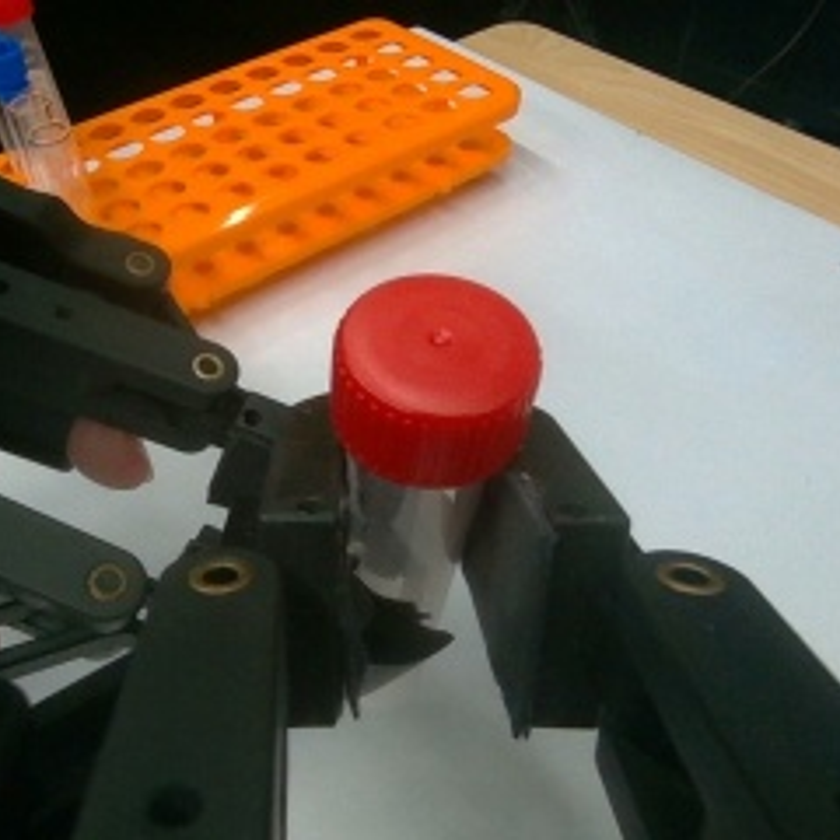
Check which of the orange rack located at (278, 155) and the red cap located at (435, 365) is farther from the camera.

the orange rack

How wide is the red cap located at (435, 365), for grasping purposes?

2.1 centimetres

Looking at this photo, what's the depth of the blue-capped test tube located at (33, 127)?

29.0 centimetres

